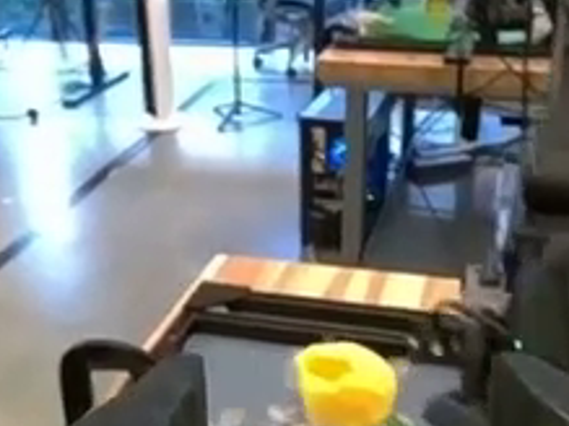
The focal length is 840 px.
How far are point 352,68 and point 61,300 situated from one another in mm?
1181

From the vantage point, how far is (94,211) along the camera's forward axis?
125.52 inches

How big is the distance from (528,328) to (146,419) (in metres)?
0.462

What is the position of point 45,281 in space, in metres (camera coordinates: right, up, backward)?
(-0.772, -0.224, -2.697)

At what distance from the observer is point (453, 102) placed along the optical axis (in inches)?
82.46

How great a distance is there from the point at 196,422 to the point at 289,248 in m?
2.797

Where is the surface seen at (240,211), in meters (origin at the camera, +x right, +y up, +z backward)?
(-0.168, 0.002, -3.168)

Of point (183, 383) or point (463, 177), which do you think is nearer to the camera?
point (183, 383)

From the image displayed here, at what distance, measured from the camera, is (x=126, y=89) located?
4636 mm

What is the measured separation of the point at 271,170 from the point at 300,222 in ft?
1.738

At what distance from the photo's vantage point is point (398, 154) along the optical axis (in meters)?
3.001

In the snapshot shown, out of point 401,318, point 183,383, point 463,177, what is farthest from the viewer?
point 463,177

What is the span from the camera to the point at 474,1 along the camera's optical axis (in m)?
2.199

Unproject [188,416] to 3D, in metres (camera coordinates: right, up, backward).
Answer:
(-0.010, -0.022, -0.089)

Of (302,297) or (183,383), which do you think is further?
(302,297)

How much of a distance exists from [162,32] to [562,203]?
3.608 meters

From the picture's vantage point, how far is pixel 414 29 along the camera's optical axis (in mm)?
2202

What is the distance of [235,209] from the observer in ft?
10.478

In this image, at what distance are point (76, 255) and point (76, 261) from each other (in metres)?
0.027

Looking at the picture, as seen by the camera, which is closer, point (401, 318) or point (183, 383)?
point (183, 383)

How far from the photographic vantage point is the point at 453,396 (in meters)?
0.548

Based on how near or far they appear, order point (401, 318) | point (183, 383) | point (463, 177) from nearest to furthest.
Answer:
point (183, 383) < point (401, 318) < point (463, 177)

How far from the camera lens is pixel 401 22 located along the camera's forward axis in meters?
2.280
